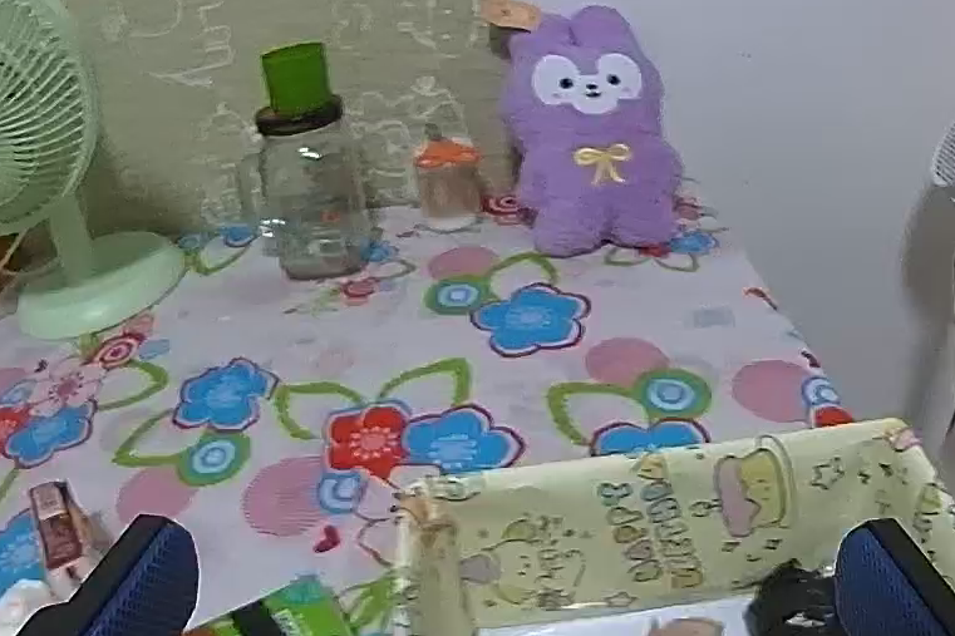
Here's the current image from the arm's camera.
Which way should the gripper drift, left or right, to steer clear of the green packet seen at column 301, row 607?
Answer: right
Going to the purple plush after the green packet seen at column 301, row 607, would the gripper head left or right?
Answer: right
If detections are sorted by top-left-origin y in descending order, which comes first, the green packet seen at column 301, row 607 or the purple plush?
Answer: the green packet
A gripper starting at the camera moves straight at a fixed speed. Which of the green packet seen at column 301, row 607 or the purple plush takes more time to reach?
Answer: the purple plush
